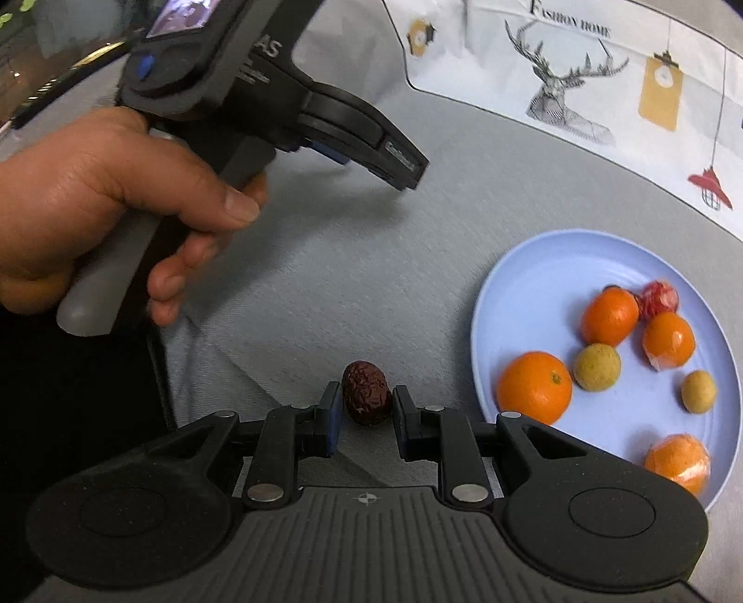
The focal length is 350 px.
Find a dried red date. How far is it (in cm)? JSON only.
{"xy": [366, 393], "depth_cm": 13.3}
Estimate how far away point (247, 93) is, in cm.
9.7
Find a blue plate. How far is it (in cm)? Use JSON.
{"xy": [520, 279], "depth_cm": 19.8}
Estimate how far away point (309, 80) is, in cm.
11.5
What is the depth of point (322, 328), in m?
0.200
